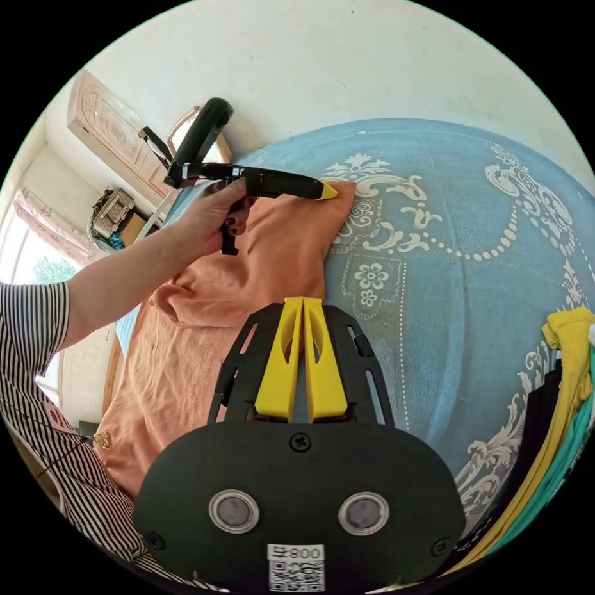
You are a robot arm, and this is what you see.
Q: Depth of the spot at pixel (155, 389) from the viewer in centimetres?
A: 27.8 cm.
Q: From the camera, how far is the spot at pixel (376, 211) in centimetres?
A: 23.2 cm.
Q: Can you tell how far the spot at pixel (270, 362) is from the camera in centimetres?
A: 7.6 cm.
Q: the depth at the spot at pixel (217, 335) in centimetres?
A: 26.4 cm.
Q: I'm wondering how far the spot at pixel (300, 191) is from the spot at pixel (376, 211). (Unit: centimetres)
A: 11.3 cm.
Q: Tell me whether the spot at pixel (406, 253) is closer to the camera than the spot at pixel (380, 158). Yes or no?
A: Yes.
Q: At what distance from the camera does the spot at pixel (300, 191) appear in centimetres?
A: 22.5 cm.
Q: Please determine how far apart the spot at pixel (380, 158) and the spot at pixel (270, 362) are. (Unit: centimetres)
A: 40.7 cm.
